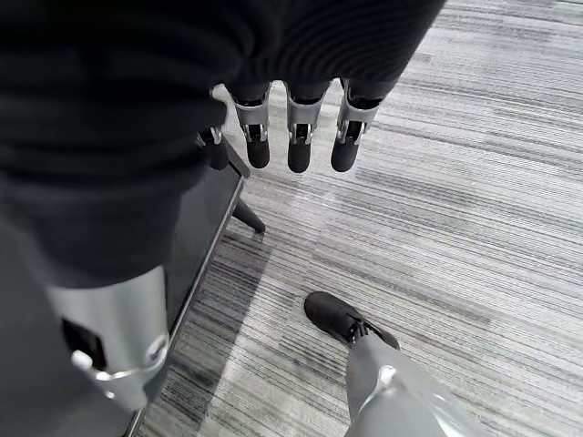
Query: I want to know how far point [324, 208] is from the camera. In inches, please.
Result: I'd estimate 24.6 inches.
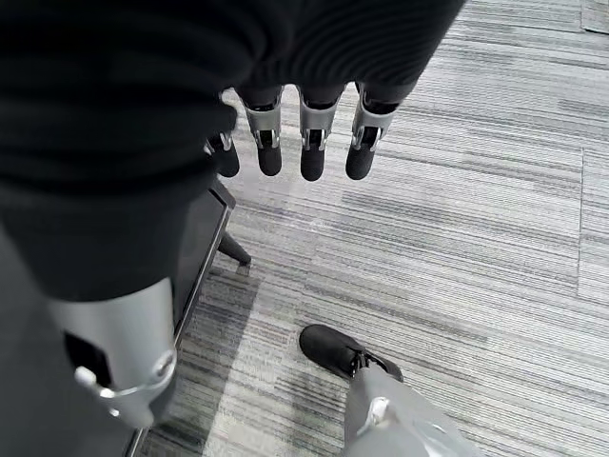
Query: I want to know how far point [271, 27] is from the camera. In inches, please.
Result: I'd estimate 2.3 inches.
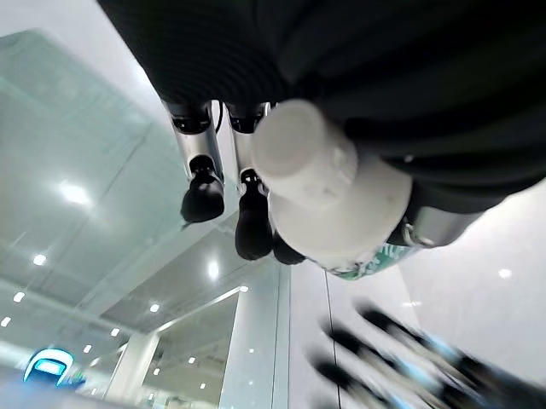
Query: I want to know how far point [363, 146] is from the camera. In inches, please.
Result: I'd estimate 2.6 inches.
